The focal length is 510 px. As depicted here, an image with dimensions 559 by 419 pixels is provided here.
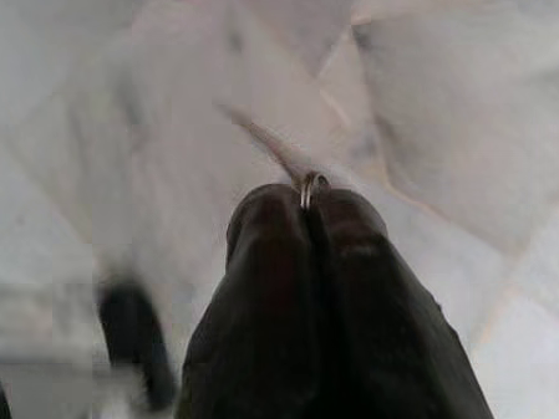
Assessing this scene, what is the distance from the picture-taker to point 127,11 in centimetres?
67.1

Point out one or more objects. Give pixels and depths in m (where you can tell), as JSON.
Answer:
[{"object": "marble floor", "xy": [540, 97], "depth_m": 0.593}, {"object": "small metal key ring", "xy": [314, 184]}]

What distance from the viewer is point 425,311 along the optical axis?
2.61 inches

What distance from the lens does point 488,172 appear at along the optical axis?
0.606 meters

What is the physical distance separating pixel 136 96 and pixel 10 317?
0.352 metres

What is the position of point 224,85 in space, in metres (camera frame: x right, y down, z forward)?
(-0.073, -0.163, 0.650)

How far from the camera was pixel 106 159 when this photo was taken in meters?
0.677

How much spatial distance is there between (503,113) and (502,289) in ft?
0.699

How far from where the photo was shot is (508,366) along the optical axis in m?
0.612

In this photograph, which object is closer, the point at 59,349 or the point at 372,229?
the point at 372,229

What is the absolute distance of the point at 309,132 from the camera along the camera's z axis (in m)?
0.637

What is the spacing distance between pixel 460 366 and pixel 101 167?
2.199ft

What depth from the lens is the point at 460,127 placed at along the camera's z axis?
23.96 inches

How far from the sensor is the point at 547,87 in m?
0.591

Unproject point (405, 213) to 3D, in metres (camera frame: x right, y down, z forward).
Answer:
(0.155, 0.004, 0.622)

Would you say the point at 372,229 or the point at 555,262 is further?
the point at 555,262

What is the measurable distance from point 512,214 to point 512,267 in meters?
0.065
